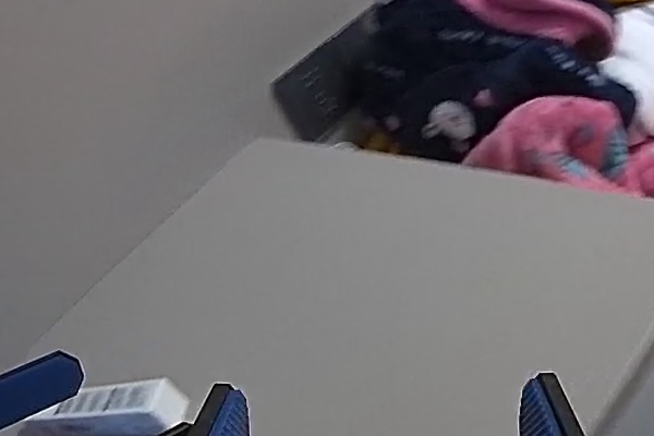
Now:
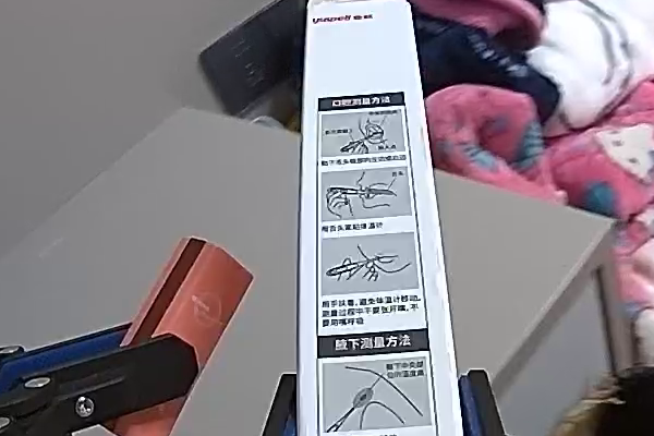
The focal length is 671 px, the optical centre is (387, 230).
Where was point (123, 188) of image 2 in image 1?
[206, 220]
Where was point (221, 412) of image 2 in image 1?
[343, 433]
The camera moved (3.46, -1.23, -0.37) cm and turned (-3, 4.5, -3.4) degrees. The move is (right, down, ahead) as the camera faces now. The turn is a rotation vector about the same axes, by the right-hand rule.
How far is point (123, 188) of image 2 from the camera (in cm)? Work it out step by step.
Match in image 1: (206, 220)
Lens distortion: too large to triangulate
Depth ~ 59.8 cm
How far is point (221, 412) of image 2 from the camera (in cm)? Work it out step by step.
Match in image 1: (343, 433)
Lens distortion: too large to triangulate
Depth ~ 35.0 cm
